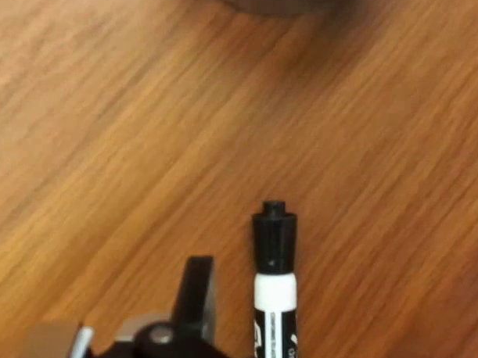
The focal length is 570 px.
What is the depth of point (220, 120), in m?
0.23
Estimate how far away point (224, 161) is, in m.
0.23
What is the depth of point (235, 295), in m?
0.24
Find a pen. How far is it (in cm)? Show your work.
Position in the image: (274, 223)
Edge pixels: (254, 291), (295, 291)
Span in pixels = 295 − 254 = 41 px
Real span ≈ 1.7 cm
Depth = focal length × real span ÷ span in pixels = 570 × 1.7 ÷ 41 = 23.6 cm
